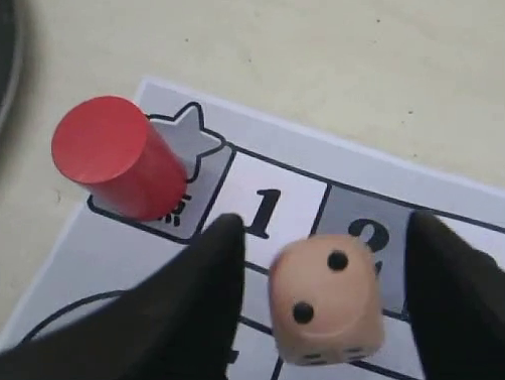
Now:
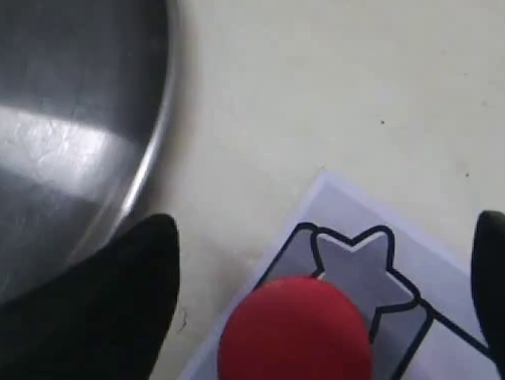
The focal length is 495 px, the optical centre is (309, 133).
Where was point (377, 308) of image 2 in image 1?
[198, 156]
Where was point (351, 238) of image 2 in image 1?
[173, 116]
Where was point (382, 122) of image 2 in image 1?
[186, 39]
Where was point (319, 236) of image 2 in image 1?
[149, 120]
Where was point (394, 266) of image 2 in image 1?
[205, 126]
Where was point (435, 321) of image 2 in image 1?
[237, 152]
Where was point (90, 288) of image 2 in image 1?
on the gripper
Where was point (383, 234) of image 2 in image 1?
[194, 107]
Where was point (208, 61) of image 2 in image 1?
[49, 25]
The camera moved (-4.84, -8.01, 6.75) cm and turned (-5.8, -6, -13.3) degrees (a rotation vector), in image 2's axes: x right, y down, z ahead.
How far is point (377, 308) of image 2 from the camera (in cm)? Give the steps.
Same point in image 1: (198, 156)
Lens distortion: small
Corrected for the turn = (198, 156) rotated by (5.8, 6, 13.3) degrees = (254, 86)
Disparity in y = 86 − 308 = -222 px
Pixels from centre = 86 − 133 = -47 px
Depth = (focal length × move down − pixels from centre × move ahead) ÷ disparity = (495 × (-8.01) − (-47) × 6.75) ÷ (-222) = (-3964.95 − (-317.25)) ÷ (-222) = -3647.7 ÷ (-222) = 16.4 cm
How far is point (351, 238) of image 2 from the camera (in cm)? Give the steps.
Same point in image 1: (173, 116)
Lens distortion: small
Corrected for the turn = (173, 116) rotated by (5.8, 6, 13.3) degrees = (239, 42)
Disparity in y = 42 − 238 = -196 px
Pixels from centre = 42 − 133 = -91 px
Depth = (focal length × move down − pixels from centre × move ahead) ÷ disparity = (495 × (-8.01) − (-91) × 6.75) ÷ (-196) = (-3964.95 − (-614.25)) ÷ (-196) = -3350.7 ÷ (-196) = 17.1 cm
